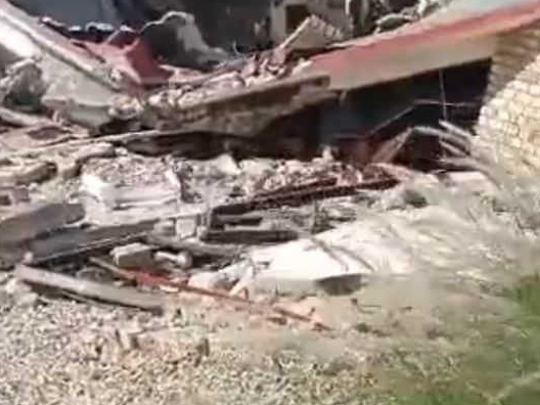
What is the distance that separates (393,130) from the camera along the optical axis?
13089 millimetres

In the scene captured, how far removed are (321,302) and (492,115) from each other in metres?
5.52

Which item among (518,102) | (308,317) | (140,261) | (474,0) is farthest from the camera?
(474,0)

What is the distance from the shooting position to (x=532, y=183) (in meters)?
4.95

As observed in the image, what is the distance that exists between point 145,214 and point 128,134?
3099mm

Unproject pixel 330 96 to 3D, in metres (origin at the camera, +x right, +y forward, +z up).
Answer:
(0.53, 13.44, 0.92)

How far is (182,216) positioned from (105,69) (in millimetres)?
4728

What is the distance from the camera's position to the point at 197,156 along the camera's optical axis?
13.9 m

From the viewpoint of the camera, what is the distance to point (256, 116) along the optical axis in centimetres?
1375

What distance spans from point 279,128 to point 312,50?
132 cm

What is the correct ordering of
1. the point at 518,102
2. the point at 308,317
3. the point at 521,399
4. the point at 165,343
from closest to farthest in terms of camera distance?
1. the point at 521,399
2. the point at 308,317
3. the point at 165,343
4. the point at 518,102

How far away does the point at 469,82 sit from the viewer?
41.3 ft

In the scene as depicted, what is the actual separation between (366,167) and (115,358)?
5148 millimetres

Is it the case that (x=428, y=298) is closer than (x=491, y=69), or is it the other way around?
(x=428, y=298)

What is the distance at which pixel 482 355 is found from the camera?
14.7 ft

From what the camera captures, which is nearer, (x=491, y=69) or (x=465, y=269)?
(x=465, y=269)

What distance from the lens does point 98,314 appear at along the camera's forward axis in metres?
8.61

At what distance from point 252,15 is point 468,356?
15.5 meters

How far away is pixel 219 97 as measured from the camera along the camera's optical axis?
1369cm

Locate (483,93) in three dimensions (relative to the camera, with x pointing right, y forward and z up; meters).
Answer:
(1.72, 12.44, 0.88)

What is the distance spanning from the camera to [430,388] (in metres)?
4.43

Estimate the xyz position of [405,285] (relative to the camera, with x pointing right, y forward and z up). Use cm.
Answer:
(41, 469, -25)

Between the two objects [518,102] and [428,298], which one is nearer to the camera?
[428,298]
